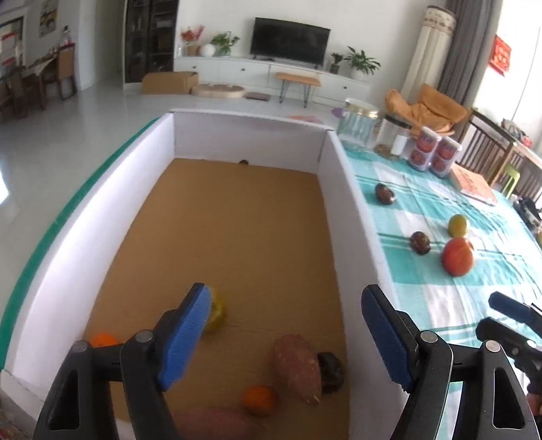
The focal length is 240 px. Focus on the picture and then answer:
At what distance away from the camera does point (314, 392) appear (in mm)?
147

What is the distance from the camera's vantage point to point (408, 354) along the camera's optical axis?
0.062 metres

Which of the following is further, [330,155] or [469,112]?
[469,112]

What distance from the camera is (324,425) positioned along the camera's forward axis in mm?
159

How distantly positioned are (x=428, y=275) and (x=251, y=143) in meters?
0.371

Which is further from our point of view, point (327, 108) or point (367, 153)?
point (327, 108)

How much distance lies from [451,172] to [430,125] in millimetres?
1525

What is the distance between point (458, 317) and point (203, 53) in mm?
3053

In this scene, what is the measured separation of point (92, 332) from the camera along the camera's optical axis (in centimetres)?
18.4

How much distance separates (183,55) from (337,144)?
2944mm

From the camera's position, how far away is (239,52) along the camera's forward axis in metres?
2.329

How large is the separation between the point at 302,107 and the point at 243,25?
4.084 feet

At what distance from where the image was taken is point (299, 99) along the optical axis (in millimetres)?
2528

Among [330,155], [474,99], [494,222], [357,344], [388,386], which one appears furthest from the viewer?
[474,99]

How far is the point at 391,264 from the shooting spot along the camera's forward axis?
325 mm

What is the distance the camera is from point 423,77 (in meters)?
1.976

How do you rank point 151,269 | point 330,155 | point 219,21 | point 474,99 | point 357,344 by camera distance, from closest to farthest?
point 357,344 < point 151,269 < point 330,155 < point 474,99 < point 219,21

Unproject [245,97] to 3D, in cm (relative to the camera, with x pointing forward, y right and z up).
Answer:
(234.8, -28.3, 130.2)

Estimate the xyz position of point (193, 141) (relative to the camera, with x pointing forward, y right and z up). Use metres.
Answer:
(0.409, -0.141, 0.141)

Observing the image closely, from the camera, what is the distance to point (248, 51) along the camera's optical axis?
2.321m

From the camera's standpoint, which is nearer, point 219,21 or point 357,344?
point 357,344

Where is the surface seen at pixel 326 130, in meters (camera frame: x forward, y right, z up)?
(0.393, 0.095, 0.155)

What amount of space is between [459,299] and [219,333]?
354 millimetres
